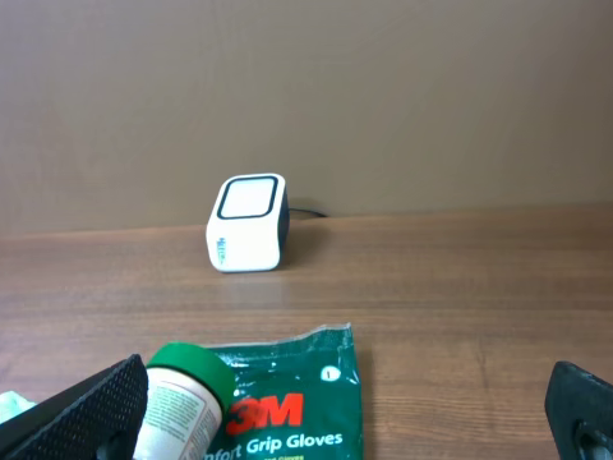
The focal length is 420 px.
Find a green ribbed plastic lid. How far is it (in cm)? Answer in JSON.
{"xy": [188, 358], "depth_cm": 28.0}
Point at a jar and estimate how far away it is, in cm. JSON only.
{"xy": [190, 394], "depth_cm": 26.3}
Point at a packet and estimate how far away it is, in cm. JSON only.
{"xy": [293, 421], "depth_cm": 29.0}
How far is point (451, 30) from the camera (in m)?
0.515
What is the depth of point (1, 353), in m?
0.416
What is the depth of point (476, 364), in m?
0.343
